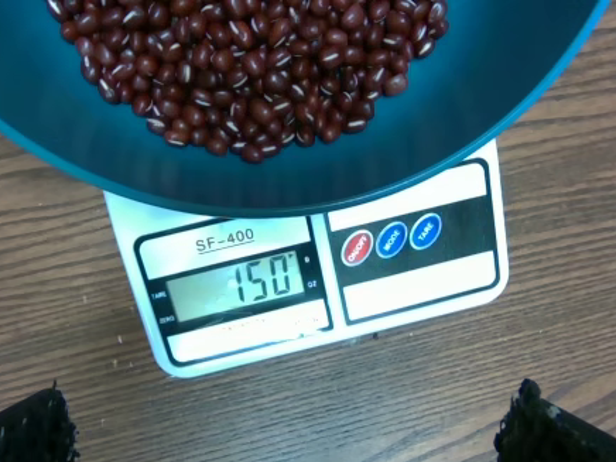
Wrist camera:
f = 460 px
the white scale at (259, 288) left/right of gripper = Left.
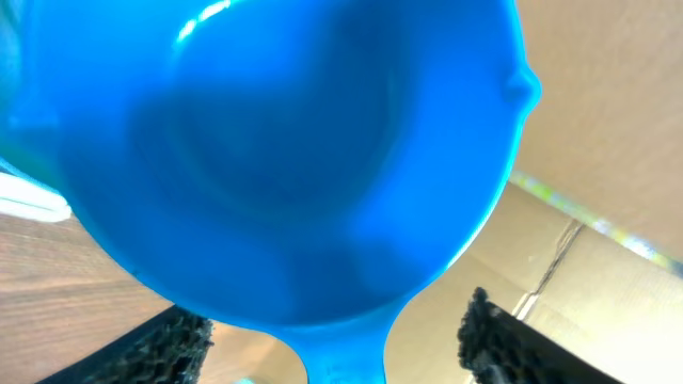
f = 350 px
the scoop left/right of gripper = Left.
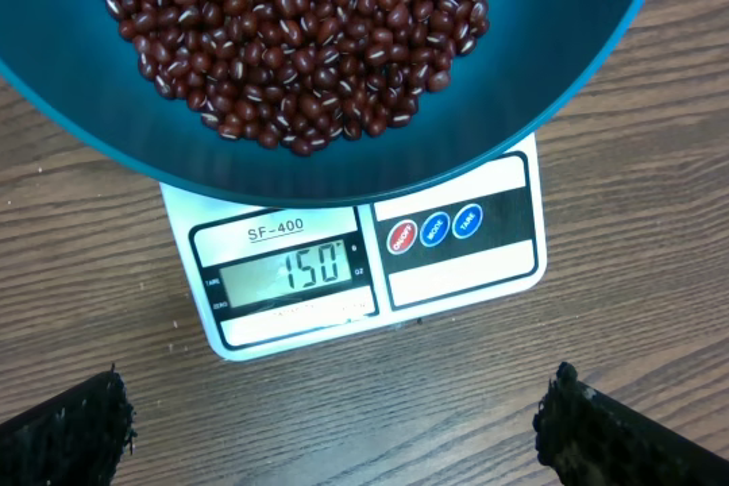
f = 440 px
the white scale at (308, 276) left/right of gripper = Left.
